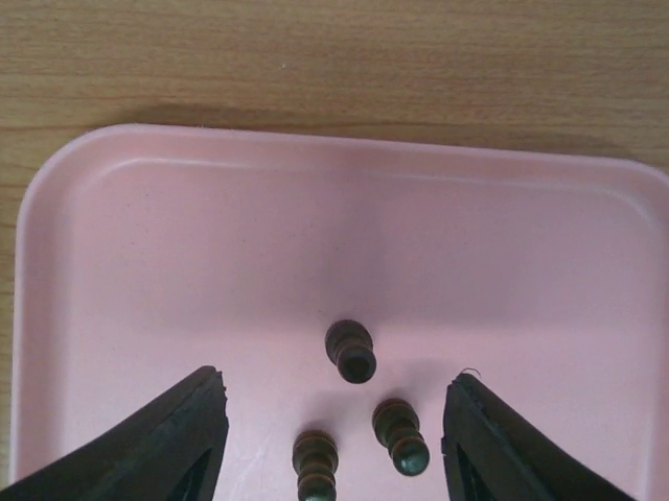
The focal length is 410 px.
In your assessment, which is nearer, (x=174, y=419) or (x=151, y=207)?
(x=174, y=419)

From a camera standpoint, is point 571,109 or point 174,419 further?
point 571,109

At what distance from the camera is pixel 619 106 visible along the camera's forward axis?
146 mm

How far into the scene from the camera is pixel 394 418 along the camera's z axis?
0.13 metres

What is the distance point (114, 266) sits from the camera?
132 mm

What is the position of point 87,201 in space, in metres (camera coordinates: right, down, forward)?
(-0.080, -0.015, 0.131)

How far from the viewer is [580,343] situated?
0.477 ft

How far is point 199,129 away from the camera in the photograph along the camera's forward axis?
0.12 m

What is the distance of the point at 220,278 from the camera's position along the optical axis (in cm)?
13.5

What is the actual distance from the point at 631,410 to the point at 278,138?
6.20 inches

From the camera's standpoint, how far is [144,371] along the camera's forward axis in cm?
13.4

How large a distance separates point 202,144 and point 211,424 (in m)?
0.08

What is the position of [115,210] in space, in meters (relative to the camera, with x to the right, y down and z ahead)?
(-0.071, -0.013, 0.132)

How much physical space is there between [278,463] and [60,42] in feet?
0.52

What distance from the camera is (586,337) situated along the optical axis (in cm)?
14.5

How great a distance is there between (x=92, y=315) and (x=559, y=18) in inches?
7.45

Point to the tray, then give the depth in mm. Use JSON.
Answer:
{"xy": [157, 241], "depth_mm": 133}
